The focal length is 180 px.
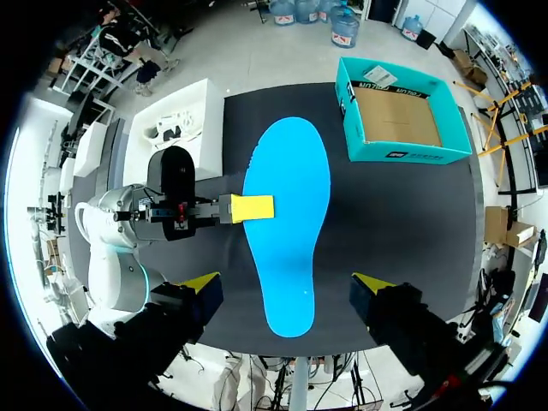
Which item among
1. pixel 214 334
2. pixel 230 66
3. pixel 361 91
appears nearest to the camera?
pixel 361 91

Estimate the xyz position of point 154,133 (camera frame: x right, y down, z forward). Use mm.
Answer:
(-499, -293, 495)

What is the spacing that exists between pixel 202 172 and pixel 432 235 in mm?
765

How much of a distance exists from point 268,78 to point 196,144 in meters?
1.249

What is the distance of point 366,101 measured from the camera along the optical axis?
48.3cm

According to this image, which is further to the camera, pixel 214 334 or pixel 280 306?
pixel 214 334

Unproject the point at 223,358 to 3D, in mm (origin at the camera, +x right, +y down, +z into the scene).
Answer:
(-668, 1564, 1337)

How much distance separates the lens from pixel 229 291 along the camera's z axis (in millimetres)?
538

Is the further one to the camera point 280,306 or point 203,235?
point 203,235

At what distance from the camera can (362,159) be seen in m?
0.473

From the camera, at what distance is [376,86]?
1.497ft

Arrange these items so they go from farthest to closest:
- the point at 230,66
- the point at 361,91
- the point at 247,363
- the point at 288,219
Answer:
the point at 230,66 > the point at 247,363 > the point at 361,91 > the point at 288,219

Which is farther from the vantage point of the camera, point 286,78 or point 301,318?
point 286,78

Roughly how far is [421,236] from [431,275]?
16.4cm

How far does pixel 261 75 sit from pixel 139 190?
5.577 ft

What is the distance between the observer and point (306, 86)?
51.2 centimetres

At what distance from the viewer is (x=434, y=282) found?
459mm

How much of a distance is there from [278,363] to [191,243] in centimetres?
103.5

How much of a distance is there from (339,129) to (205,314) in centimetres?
56.3

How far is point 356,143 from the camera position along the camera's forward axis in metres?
0.398

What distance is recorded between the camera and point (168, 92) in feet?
4.770

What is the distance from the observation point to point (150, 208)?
0.119 m

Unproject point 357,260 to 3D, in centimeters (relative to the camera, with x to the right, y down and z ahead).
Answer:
(21.1, 15.0, 49.5)
